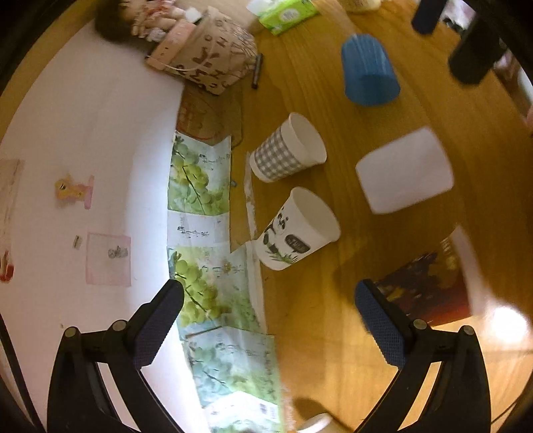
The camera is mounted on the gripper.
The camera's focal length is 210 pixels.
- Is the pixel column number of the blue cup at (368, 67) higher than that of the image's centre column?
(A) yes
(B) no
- A
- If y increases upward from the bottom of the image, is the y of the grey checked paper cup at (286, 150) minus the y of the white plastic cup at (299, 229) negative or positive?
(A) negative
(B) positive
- B
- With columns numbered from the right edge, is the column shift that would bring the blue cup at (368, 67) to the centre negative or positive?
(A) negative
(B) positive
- B
